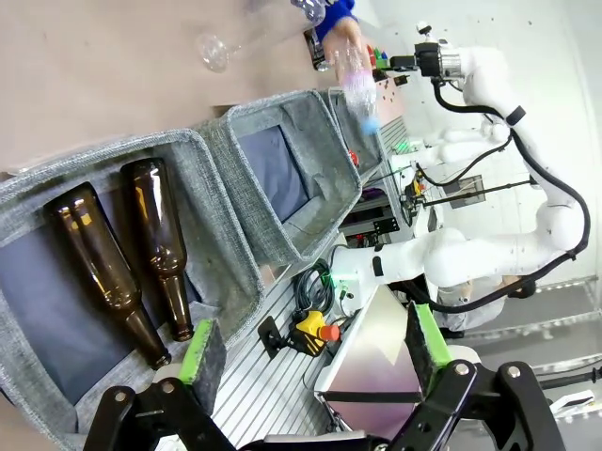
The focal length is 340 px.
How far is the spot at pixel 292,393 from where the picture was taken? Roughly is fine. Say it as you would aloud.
Seventy-four centimetres.

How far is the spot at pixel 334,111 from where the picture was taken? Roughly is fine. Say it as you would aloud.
Eighty-nine centimetres.

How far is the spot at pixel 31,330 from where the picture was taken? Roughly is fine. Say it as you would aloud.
Twenty-two centimetres.

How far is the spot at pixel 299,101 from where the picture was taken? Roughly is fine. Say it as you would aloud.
Sixty-one centimetres.

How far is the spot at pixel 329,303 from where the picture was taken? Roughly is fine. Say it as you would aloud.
Ninety-two centimetres.

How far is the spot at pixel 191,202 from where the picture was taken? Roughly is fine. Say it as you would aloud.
Thirty-eight centimetres.

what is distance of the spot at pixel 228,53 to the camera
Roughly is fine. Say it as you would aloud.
Fifty-three centimetres.

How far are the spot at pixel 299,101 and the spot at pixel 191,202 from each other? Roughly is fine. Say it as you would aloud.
Thirty-four centimetres.

